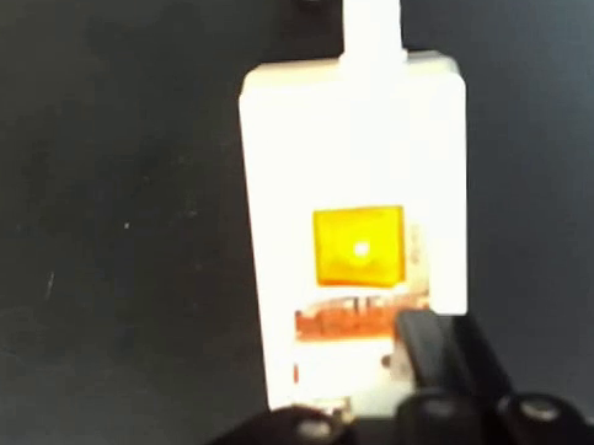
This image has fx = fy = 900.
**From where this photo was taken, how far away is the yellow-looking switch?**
The camera is 0.200 m from the yellow-looking switch.

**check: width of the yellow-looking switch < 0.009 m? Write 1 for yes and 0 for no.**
0

